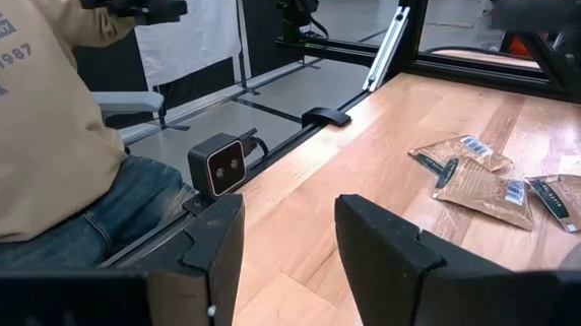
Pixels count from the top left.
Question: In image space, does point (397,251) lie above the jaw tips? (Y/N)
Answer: N

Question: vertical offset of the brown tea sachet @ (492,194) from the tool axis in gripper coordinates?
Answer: down 8.8 centimeters

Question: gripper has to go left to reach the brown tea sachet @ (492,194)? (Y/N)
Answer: N

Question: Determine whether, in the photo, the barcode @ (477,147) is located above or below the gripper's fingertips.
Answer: above

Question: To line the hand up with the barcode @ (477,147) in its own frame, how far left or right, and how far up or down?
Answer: right 22.8 centimeters; down 7.2 centimeters

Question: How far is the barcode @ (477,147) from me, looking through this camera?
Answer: ~35.3 centimeters

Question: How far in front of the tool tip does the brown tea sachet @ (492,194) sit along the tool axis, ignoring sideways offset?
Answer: ~16.0 centimeters

